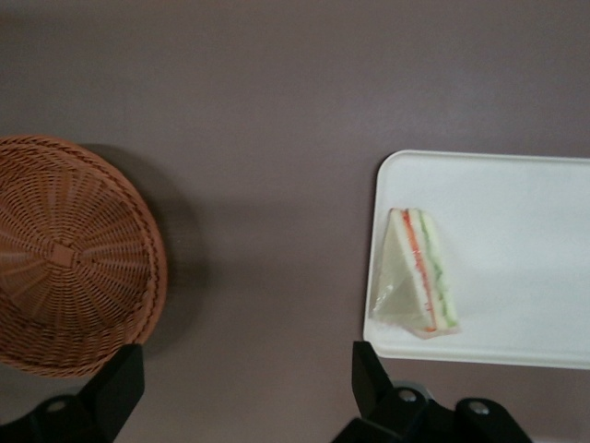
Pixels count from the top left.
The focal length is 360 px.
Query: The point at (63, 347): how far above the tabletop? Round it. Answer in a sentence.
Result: It's 1 in up.
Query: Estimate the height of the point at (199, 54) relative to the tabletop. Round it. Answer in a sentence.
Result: It's 0 in up.
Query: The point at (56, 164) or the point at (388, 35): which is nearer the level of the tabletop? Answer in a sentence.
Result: The point at (388, 35) is lower.
